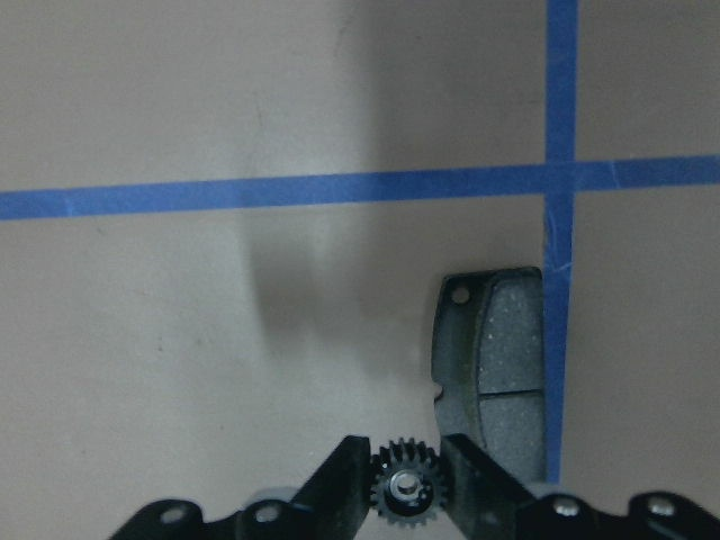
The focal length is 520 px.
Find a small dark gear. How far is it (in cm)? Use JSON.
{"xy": [408, 489], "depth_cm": 12.5}
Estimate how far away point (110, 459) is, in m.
0.210
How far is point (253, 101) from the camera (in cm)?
17.4
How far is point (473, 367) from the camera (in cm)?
19.2
